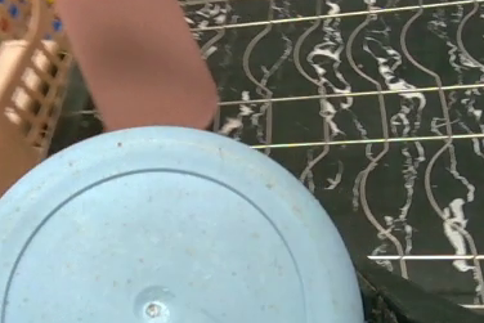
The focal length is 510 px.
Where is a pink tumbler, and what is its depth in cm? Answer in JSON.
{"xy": [135, 50], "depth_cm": 28.9}
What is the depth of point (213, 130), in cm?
41.9
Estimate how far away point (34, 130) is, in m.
0.403
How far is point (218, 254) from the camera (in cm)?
7.8
